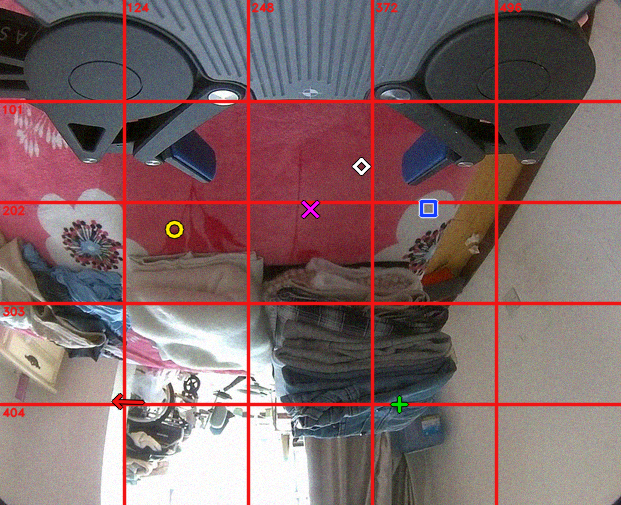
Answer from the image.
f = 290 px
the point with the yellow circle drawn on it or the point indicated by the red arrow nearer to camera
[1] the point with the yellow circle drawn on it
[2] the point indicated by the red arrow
1
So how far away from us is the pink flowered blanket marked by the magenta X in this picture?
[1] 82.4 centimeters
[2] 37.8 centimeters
2
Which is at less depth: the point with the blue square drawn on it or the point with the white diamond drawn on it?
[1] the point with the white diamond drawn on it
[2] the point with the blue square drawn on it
1
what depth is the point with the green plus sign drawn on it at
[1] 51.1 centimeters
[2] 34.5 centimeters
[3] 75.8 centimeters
2
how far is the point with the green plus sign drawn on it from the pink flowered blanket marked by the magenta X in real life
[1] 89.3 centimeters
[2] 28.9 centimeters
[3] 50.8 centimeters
2
